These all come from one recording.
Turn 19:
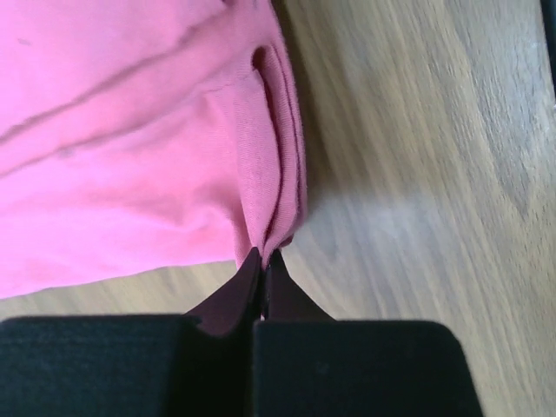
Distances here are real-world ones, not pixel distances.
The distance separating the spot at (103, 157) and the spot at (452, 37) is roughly 8 inches.
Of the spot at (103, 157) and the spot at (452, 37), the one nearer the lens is the spot at (452, 37).
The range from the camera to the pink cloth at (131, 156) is 8 inches.
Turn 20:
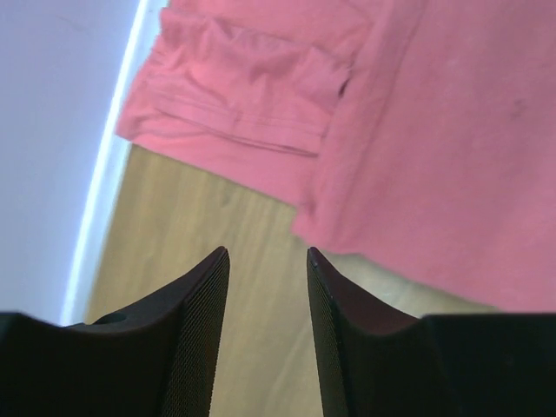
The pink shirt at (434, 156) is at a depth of 10 inches.
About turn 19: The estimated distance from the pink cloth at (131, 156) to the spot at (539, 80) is 8 inches.
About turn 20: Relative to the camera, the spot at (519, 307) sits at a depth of 9 inches.
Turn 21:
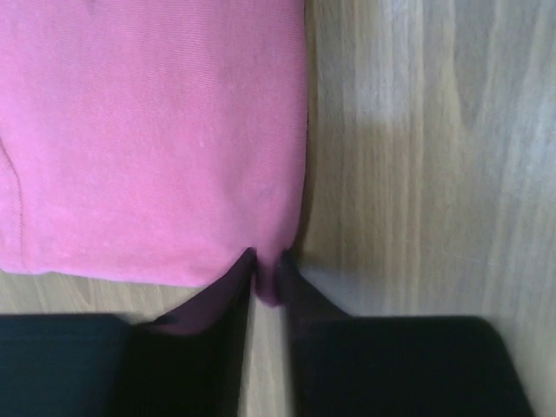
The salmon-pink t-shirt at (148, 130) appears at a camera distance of 6 inches.
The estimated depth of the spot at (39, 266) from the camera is 8 inches.
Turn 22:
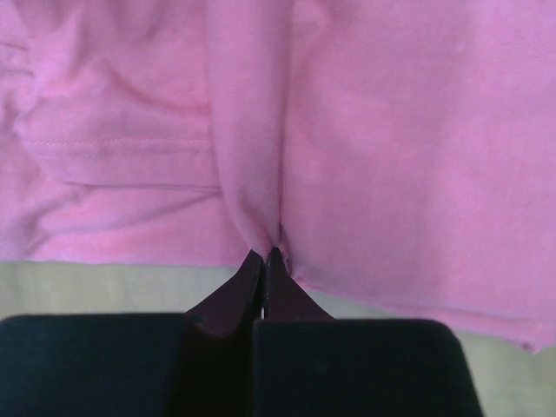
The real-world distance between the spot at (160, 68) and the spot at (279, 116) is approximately 2 inches.
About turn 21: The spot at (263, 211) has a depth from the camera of 6 inches.
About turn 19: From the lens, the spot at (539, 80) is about 5 inches away.
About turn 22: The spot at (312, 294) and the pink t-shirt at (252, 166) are 3 inches apart.
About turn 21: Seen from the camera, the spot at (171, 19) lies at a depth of 5 inches.
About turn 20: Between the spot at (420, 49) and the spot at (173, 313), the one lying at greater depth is the spot at (420, 49).
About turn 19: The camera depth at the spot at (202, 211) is 8 inches.
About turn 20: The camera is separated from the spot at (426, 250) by 10 inches.
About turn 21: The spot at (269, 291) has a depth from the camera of 6 inches.
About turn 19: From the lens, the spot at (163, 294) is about 11 inches away.
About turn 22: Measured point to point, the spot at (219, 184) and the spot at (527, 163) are 5 inches apart.
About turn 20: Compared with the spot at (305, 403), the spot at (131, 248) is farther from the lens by 3 inches.
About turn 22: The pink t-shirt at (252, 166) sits 6 inches from the camera.
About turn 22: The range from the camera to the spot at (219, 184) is 6 inches.
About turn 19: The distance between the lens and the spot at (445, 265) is 7 inches.
